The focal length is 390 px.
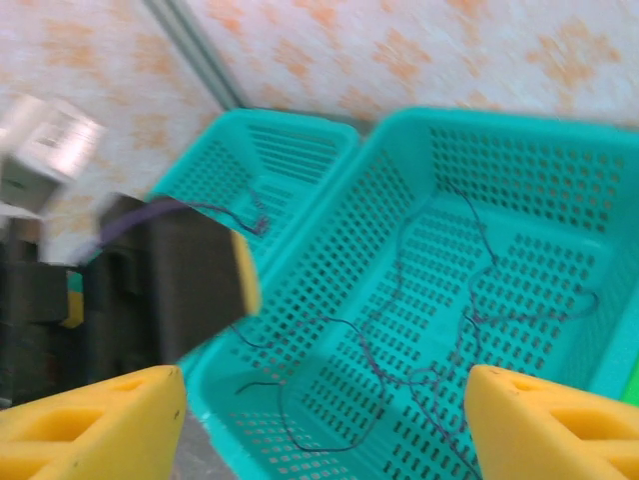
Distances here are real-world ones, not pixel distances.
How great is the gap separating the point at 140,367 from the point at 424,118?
1.146ft

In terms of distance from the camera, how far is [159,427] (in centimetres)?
8.2

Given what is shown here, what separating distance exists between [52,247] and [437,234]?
44.8cm

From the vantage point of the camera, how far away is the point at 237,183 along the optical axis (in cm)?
58.7

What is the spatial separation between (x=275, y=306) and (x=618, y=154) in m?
0.301

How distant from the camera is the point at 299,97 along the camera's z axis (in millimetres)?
505

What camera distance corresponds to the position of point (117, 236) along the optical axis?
0.416 feet

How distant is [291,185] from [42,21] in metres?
0.327

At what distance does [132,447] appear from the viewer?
71 millimetres

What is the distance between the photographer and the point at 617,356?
0.210 m

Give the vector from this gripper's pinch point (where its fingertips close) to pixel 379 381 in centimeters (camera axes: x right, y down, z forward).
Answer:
(5.2, 9.8, 26.6)

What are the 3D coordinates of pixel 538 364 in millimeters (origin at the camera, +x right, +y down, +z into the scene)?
(176, 105, 317)

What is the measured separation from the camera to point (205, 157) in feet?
1.797

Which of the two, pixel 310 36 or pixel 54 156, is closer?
pixel 54 156

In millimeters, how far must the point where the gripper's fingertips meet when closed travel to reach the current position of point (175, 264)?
68

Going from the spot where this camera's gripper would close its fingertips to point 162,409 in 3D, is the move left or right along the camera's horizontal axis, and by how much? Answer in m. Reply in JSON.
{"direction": "left", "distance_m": 0.035}

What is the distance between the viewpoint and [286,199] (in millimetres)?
551

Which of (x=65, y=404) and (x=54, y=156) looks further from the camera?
(x=54, y=156)

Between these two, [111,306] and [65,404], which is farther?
[111,306]

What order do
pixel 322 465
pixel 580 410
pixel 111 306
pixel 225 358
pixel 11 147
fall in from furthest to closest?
pixel 225 358, pixel 322 465, pixel 11 147, pixel 111 306, pixel 580 410

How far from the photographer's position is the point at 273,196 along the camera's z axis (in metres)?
0.567

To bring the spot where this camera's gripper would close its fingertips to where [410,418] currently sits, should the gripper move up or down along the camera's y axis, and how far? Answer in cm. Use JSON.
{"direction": "down", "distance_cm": 11.9}

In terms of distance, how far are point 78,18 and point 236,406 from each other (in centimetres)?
43.3

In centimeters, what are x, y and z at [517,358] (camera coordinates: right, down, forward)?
(16.2, 10.1, 32.3)

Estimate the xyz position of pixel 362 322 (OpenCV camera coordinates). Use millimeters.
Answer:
(40, 88, 401)

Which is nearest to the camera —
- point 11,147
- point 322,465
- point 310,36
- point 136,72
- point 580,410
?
point 580,410

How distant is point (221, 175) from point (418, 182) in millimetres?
289
